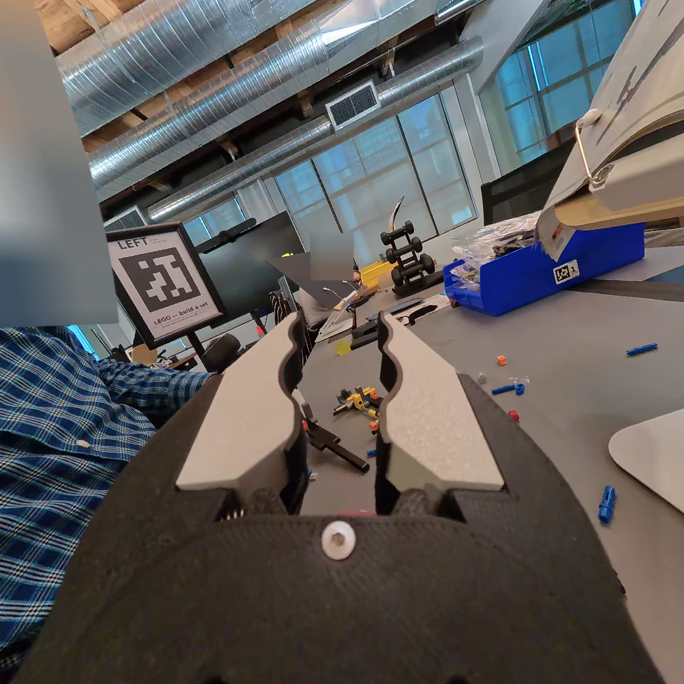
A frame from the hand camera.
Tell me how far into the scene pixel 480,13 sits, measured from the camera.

3.47 m

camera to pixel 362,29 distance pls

2.58 m

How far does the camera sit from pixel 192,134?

2.90 m

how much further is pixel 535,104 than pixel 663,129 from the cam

4.07 m

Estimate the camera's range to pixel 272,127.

4.24 m

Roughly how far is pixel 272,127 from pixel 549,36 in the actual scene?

4.05 m

